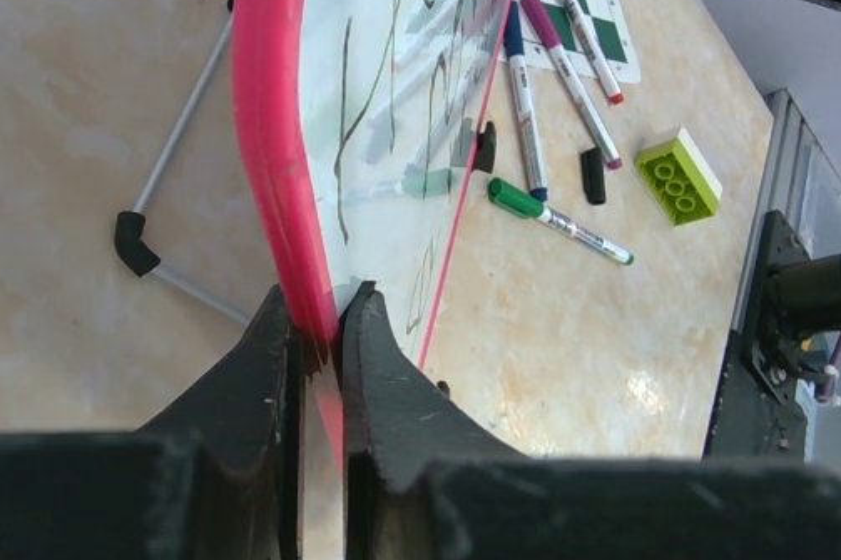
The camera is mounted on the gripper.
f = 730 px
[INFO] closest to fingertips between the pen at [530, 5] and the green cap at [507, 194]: green cap
